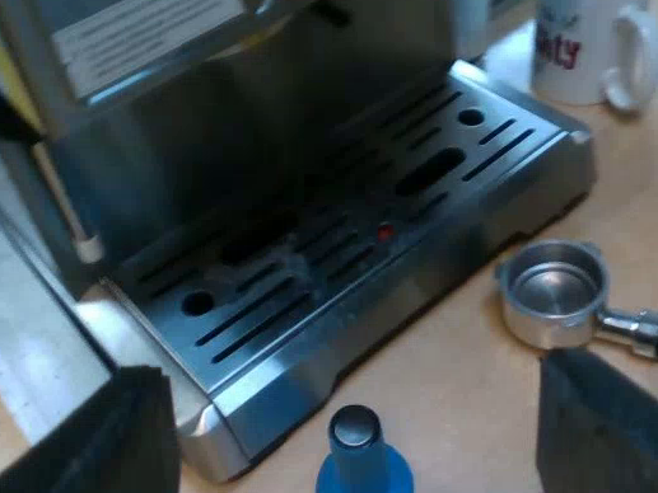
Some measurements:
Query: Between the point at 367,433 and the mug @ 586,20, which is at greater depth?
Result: mug @ 586,20
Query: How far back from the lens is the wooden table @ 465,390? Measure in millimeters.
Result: 438
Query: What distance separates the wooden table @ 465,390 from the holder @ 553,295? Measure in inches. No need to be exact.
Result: 3
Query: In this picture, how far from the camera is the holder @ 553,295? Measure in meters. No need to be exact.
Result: 0.46
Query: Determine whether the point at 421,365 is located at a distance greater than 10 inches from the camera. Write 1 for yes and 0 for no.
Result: 1
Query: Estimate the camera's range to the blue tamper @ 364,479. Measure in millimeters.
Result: 367
